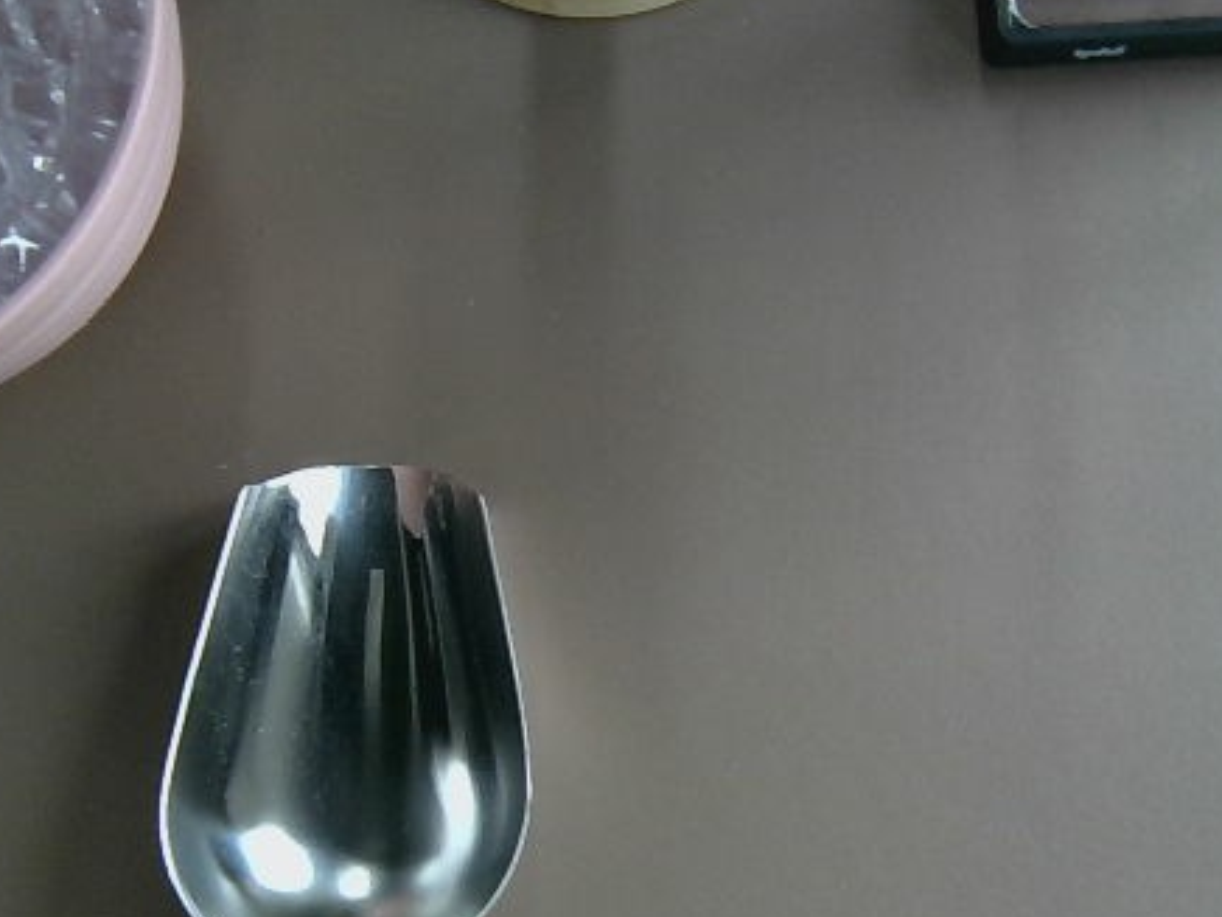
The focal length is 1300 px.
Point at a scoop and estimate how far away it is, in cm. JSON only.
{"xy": [351, 761], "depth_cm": 36.7}
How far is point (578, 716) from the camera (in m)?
0.393
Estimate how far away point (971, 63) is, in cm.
41.0
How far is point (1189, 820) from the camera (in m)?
0.398
